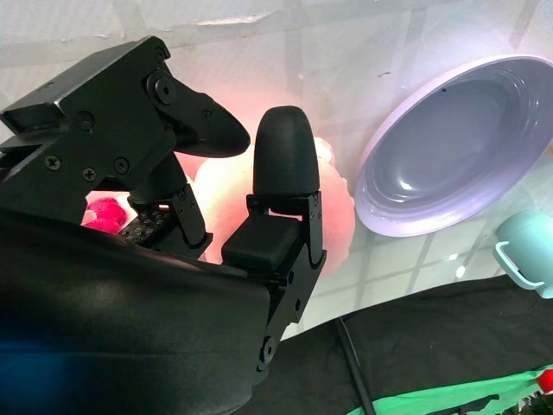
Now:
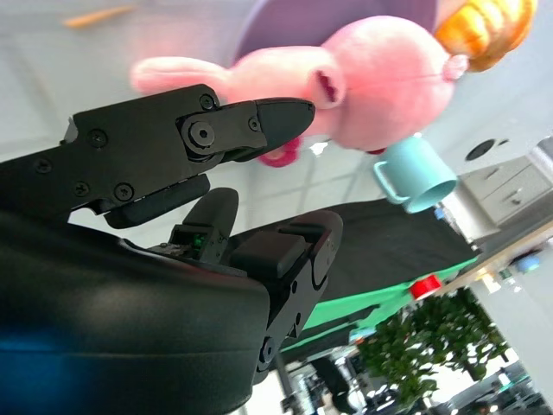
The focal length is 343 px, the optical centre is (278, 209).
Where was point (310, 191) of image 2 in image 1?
[421, 272]
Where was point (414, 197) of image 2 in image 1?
[549, 283]
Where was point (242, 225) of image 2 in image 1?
[350, 306]
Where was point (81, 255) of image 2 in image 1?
on the gripper
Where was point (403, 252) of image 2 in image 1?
[522, 334]
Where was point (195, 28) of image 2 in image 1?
[333, 142]
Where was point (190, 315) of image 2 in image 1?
on the gripper
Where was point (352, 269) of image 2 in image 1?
[462, 351]
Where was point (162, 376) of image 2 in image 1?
on the gripper
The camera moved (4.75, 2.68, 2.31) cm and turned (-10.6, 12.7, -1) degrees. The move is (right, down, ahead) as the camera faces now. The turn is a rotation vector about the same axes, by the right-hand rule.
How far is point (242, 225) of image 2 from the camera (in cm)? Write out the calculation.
In image 1: (350, 306)
Lens distortion: small
Without the rotation = (350, 306) rotated by (10.6, -12.7, 1) degrees = (271, 239)
Disparity in x = 271 - 242 = 29 px
Pixels from centre = 271 - 278 = -7 px
Depth = (focal length × move right - pixels from centre × move ahead) / disparity = (343 × 4.75 - (-7) × 2.31) / 29 = (1629.25 - (-16.17)) / 29 = 1645.42 / 29 = 56.7 cm
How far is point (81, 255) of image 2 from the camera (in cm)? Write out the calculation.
In image 1: it moves with the camera, so can't triangulate
Depth ≈ 5.9 cm
